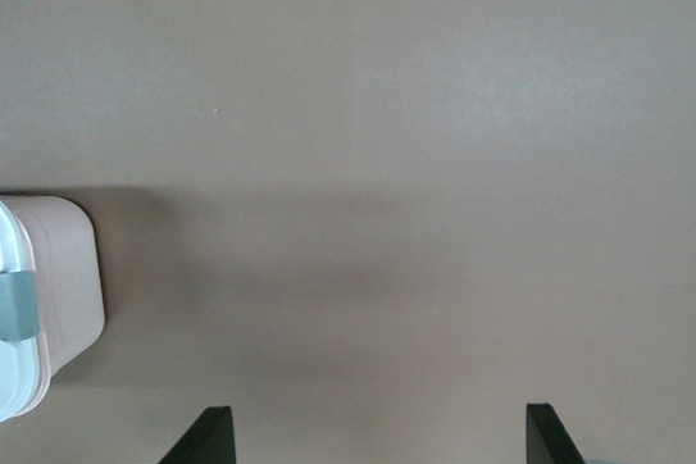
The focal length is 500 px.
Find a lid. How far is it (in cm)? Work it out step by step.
Position in the image: (18, 290)
Edge pixels: (20, 231), (20, 410)
Apparent size = 410 - 231 = 179 px
Real size: about 18.3 cm
Depth = focal length * real size / apparent size = 500 * 18.3 / 179 = 51.1 cm
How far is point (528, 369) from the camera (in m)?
0.623
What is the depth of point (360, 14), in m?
0.548
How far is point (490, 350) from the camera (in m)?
0.621
